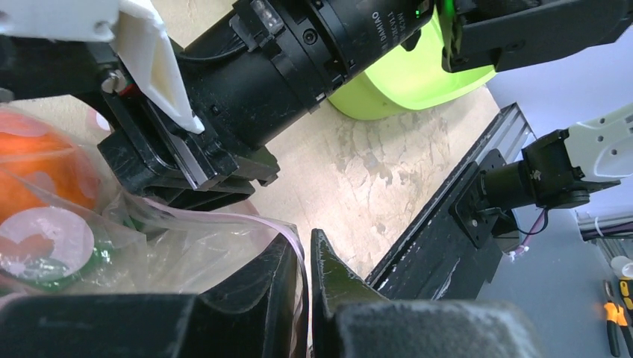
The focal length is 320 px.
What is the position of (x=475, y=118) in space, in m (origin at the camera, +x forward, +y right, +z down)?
(0.559, 0.271, -0.108)

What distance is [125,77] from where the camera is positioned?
102 mm

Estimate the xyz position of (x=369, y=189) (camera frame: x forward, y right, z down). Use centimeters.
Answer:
(35.7, 5.5, 0.9)

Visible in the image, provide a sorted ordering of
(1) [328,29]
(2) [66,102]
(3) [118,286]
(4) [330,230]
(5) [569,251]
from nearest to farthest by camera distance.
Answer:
1. (1) [328,29]
2. (3) [118,286]
3. (2) [66,102]
4. (4) [330,230]
5. (5) [569,251]

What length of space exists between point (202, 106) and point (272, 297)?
8.0 centimetres

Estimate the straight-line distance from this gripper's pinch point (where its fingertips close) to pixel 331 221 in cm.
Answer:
16.8

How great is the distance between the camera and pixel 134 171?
0.354ft

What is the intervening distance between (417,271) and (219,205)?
257 millimetres

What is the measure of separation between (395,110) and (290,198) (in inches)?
5.21

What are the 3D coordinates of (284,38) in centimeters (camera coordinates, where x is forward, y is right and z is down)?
(12.4, -1.4, -5.5)

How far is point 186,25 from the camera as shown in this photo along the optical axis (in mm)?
284

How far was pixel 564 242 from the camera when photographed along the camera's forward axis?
0.600 meters

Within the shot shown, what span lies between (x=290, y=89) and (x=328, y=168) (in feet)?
0.660

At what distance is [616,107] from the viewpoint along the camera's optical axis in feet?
1.861

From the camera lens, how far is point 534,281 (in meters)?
0.491

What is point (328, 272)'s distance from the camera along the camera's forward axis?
9.0 cm

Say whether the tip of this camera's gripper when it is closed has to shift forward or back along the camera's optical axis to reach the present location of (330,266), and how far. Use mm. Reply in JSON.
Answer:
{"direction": "back", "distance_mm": 53}

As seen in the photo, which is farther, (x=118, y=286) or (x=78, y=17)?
(x=118, y=286)

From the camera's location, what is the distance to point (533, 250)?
1.710 ft

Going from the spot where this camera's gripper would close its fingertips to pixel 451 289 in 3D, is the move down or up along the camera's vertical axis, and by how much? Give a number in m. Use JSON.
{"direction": "down", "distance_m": 0.103}

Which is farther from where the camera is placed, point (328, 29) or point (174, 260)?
point (174, 260)

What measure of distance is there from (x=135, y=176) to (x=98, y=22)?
5.0 centimetres

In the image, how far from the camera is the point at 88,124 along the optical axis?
0.219 m

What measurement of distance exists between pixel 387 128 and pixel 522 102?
1.411 feet

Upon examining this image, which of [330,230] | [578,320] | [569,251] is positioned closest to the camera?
[330,230]

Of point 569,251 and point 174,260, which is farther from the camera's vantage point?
point 569,251

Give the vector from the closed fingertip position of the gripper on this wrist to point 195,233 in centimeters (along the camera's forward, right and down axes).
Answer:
(8.0, -8.1, 1.3)
